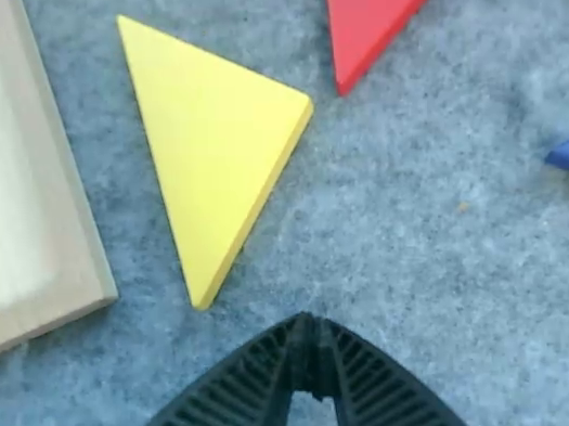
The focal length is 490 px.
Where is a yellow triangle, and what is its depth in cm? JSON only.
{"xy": [223, 126], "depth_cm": 14.4}
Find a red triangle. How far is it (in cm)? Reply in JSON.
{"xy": [371, 7], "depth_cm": 14.6}
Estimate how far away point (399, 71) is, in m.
0.15
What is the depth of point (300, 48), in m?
0.16
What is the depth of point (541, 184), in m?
0.14
